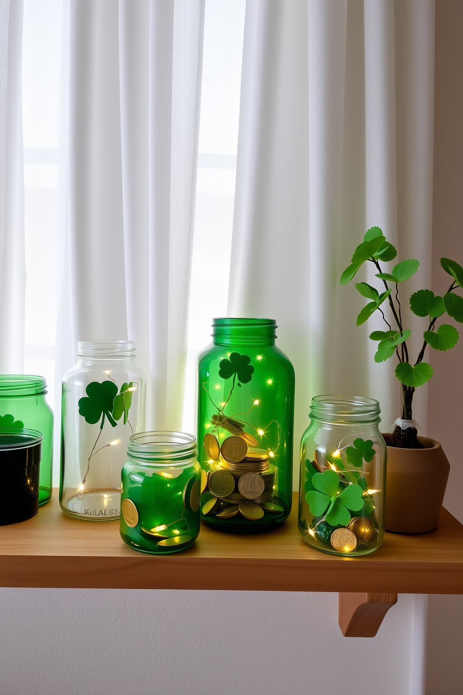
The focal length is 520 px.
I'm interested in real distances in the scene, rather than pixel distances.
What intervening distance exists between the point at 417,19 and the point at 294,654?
1064 millimetres

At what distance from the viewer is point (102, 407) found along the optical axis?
73cm

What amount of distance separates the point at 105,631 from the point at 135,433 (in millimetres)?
435

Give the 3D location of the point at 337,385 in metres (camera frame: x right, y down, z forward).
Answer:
(0.17, 0.06, 0.83)

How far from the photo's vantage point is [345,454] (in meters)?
0.67

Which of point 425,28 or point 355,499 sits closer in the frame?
point 355,499

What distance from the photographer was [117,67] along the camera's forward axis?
2.70 ft

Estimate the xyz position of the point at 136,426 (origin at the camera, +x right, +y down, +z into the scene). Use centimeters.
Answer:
(-14, 12, 78)

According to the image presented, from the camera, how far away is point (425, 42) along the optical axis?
2.57ft

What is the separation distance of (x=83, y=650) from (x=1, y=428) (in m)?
0.46

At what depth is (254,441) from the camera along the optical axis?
2.40 feet

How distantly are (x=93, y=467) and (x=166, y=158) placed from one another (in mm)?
475

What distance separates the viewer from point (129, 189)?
2.61ft

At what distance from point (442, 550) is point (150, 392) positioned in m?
0.46

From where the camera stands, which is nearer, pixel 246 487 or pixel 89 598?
pixel 246 487

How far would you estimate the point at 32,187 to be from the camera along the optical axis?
2.76ft

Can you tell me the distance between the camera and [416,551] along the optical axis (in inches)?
25.5

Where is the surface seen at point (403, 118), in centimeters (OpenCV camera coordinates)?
(27, -36, 81)

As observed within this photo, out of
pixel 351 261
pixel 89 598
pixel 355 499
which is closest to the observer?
pixel 355 499

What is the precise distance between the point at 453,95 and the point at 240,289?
19.3 inches

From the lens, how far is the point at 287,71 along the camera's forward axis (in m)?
0.83

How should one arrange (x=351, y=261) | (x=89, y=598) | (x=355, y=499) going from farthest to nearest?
(x=89, y=598), (x=351, y=261), (x=355, y=499)
